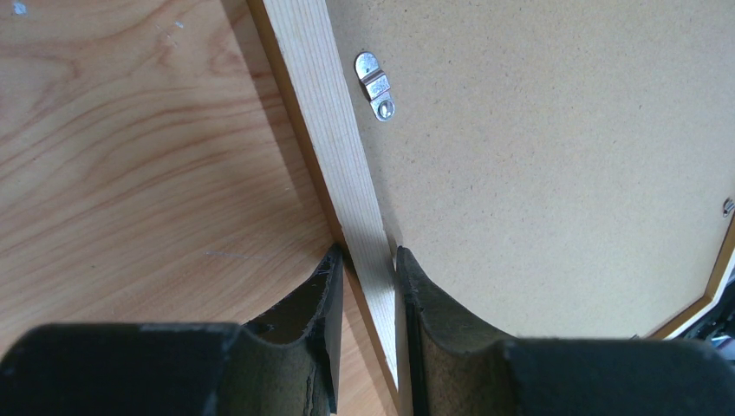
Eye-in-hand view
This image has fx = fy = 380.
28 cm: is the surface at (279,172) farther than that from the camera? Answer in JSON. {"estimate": false}
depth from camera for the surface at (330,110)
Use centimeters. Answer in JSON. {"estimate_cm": 12}
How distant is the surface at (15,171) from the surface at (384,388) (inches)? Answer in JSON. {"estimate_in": 7}
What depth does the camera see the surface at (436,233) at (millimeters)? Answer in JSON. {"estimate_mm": 168}
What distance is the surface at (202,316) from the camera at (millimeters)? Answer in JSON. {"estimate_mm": 137}
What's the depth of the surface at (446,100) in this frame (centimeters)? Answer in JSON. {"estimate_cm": 14}
